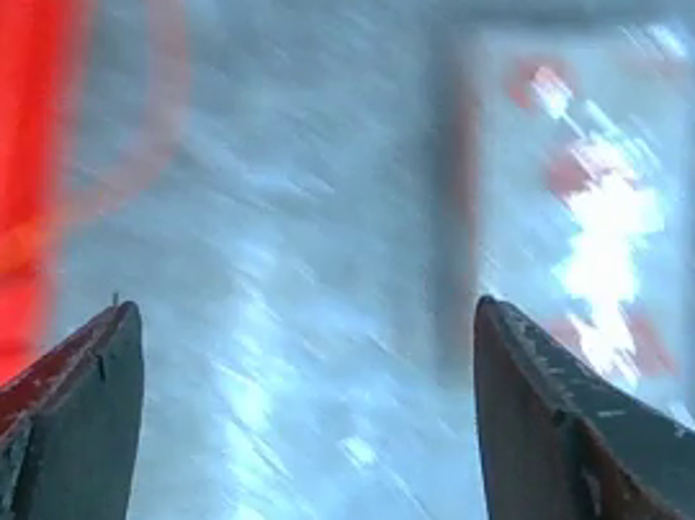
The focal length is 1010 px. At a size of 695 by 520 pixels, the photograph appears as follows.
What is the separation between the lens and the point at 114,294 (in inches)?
11.03

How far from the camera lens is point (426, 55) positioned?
29.8 centimetres

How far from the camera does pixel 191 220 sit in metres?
0.284

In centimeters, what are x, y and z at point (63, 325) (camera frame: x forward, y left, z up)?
(27.7, 7.8, -1.8)

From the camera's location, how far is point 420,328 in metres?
0.313

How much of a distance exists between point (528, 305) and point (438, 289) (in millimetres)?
31

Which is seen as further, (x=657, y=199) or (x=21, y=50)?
(x=657, y=199)

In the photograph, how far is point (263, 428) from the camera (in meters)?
0.302

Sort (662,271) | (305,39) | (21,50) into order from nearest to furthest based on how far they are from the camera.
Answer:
(21,50) < (305,39) < (662,271)

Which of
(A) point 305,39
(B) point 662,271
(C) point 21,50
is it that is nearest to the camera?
(C) point 21,50

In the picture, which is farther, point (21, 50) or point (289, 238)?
point (289, 238)

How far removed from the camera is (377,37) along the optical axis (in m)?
0.293

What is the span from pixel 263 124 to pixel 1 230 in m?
0.087

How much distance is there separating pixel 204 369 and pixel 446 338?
3.00 inches

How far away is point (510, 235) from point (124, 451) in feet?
0.572

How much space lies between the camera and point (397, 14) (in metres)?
0.294

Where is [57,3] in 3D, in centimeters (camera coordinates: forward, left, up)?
(22.7, 6.7, 5.9)

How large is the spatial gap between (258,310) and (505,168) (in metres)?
0.082

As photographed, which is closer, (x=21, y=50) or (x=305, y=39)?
(x=21, y=50)

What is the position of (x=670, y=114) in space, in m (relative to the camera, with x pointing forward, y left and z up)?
(0.298, -0.095, 0.043)

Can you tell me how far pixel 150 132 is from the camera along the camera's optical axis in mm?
276

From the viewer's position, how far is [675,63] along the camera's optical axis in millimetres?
296
